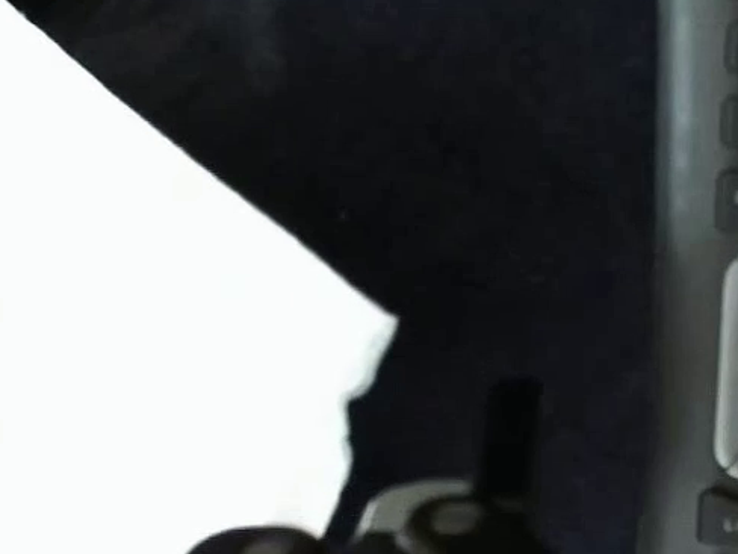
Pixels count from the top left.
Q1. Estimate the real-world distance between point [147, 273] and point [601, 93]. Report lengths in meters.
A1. around 0.079m

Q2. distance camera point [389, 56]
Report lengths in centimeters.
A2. around 19.2cm

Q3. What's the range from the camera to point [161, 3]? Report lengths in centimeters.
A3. around 26.1cm

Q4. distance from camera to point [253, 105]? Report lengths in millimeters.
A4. around 205mm

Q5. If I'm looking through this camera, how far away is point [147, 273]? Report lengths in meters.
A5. around 0.190m

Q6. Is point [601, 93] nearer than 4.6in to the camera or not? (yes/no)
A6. no

